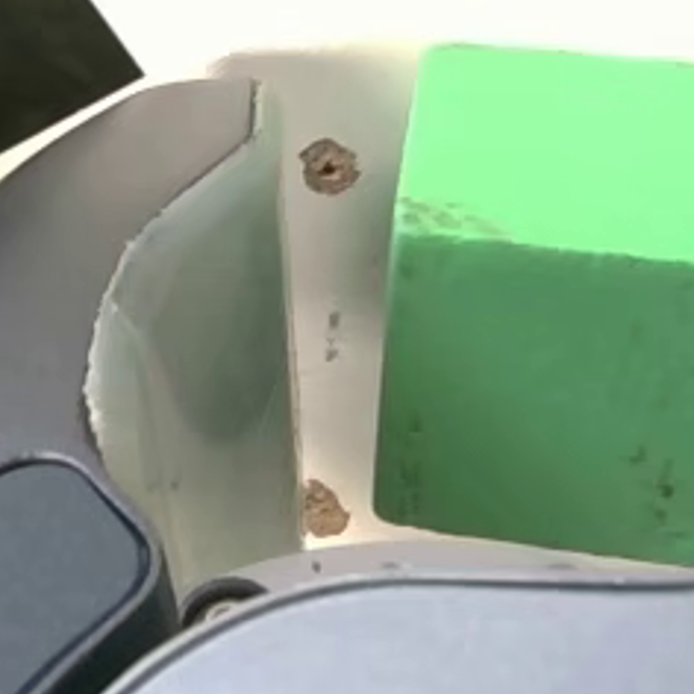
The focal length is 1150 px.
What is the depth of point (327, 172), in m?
0.151
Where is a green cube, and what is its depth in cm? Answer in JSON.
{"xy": [613, 248], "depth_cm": 10.3}
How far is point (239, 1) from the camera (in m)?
0.140
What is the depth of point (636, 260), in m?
0.102
